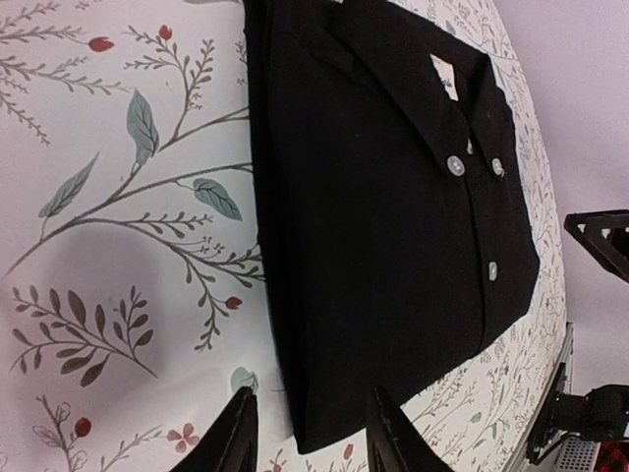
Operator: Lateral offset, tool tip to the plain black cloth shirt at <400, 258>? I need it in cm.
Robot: right by 4.1
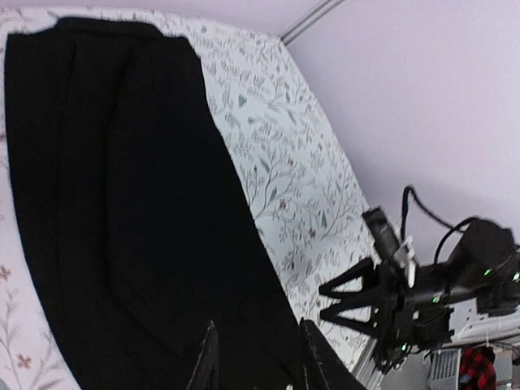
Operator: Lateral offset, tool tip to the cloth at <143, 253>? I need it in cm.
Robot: left by 11.0
